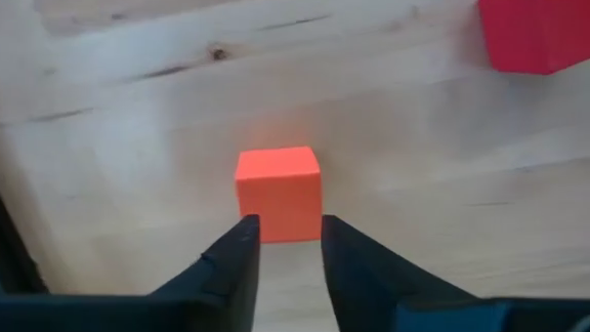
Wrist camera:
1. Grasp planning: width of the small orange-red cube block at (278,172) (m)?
0.028 m
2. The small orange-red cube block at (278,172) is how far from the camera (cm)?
11.6 cm
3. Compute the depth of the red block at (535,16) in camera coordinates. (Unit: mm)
100 mm
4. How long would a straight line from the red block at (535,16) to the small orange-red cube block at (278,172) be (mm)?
92 mm
